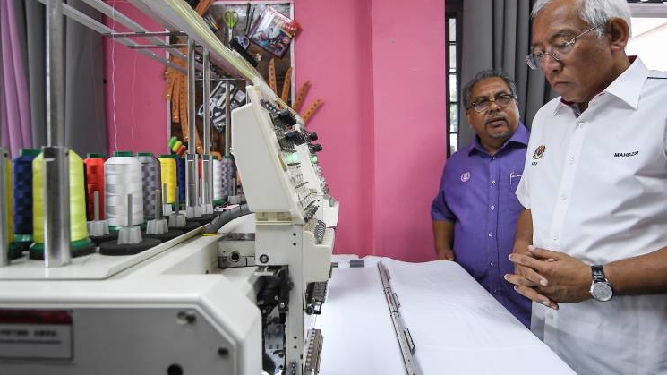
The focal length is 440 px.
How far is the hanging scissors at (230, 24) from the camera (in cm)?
257.2
